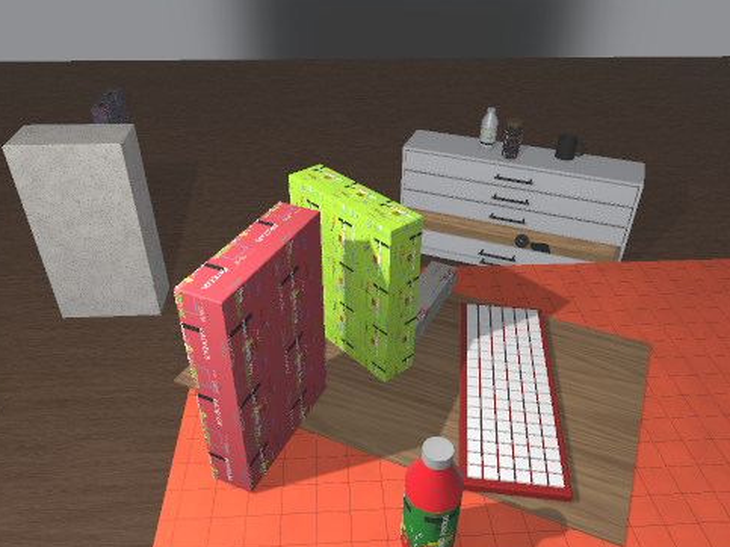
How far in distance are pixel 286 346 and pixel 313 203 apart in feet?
0.719

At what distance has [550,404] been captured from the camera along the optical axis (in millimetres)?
819

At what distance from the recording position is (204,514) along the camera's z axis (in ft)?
2.283

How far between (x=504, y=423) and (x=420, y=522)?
0.221 m

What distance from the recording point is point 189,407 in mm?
833

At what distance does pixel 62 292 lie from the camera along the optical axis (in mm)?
2204

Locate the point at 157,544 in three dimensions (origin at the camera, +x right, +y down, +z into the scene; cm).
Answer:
(-22.5, 29.5, 66.4)

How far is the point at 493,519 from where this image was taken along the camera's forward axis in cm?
69.4

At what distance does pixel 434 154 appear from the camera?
8.105 feet

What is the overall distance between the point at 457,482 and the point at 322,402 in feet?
0.930

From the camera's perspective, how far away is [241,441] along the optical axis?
2.192 feet

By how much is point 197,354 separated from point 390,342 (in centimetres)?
29.8

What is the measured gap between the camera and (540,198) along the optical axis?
7.871 feet

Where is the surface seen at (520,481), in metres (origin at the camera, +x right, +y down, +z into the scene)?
(0.182, 0.243, 0.714)

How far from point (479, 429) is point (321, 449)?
203 millimetres

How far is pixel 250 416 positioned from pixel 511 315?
0.480 meters

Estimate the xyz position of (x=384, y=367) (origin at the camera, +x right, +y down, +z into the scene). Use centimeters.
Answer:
(2.7, 13.1, 85.6)

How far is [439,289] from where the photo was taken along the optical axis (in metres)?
0.996
